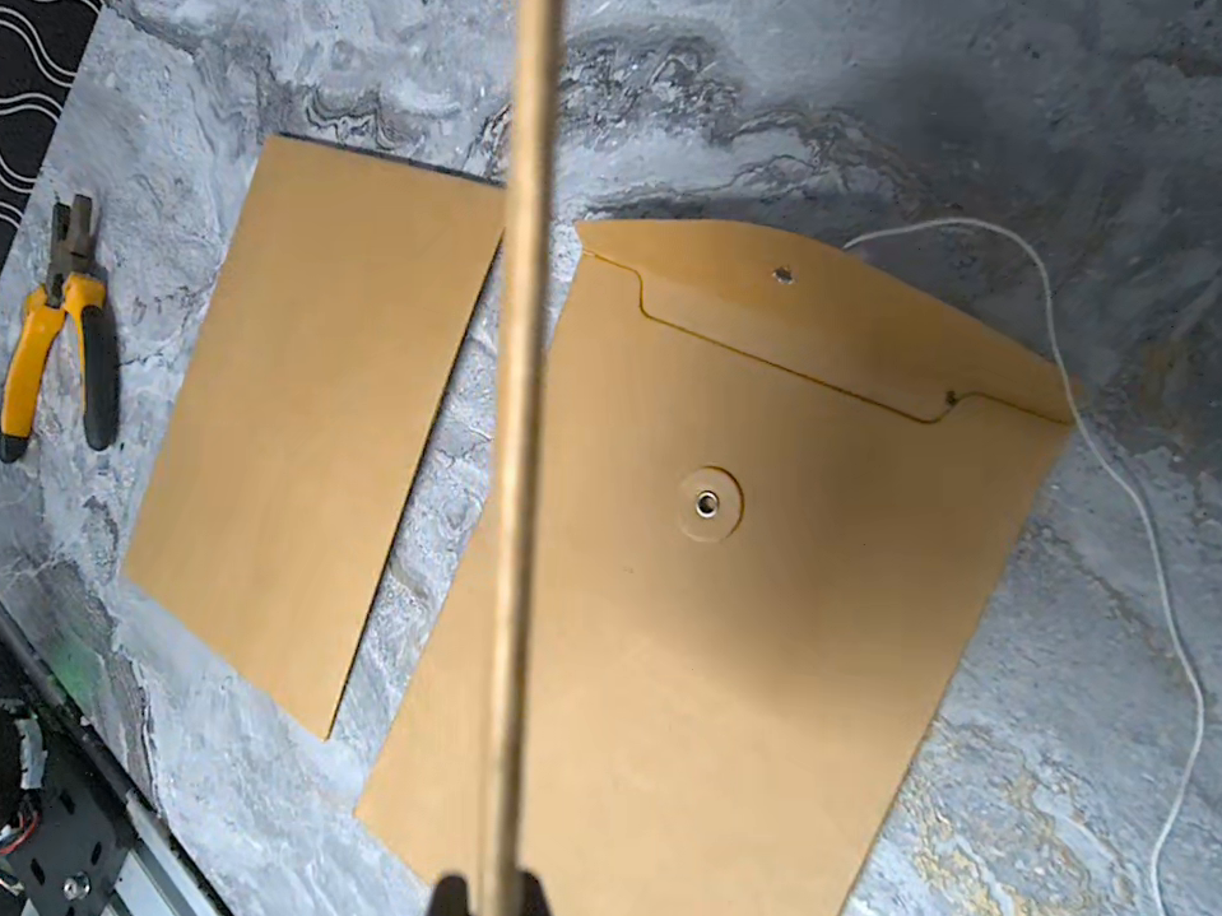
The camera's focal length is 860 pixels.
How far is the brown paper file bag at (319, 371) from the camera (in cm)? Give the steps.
True size ≈ 23.7 cm
Endpoints: (222, 656), (392, 160)
Size in pixels = √((392 − 222)² + (656 − 160)²) = 524 px
Distance = focal length × true size ÷ size in pixels = 860 × 23.7 ÷ 524 = 38.9 cm
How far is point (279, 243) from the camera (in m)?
0.44
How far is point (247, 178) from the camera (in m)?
0.47
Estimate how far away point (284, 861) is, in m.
0.38
